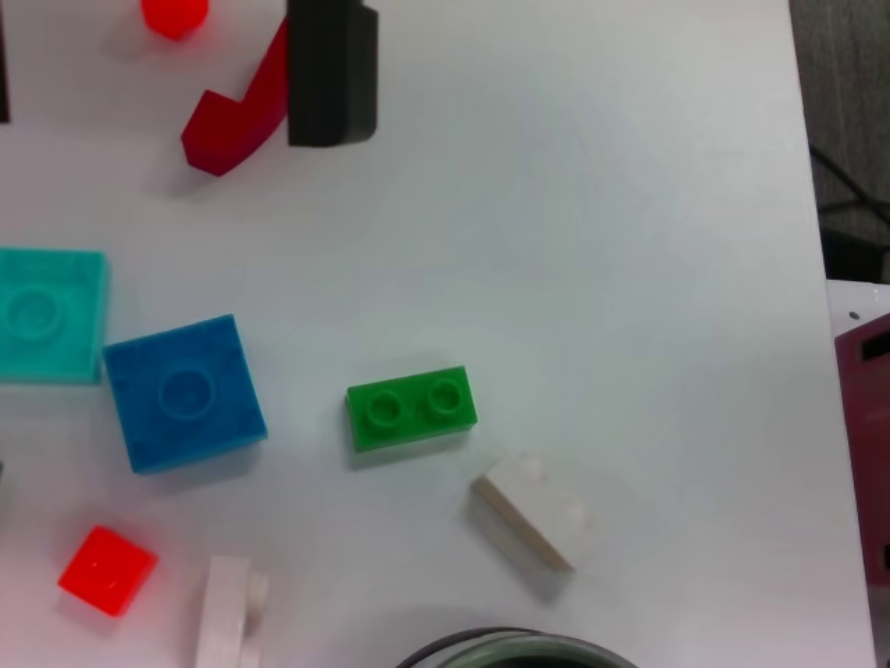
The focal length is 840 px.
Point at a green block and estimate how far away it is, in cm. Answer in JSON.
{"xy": [412, 409], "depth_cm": 21.4}
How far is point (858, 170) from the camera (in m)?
1.171
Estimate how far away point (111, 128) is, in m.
0.230
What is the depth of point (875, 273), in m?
1.005
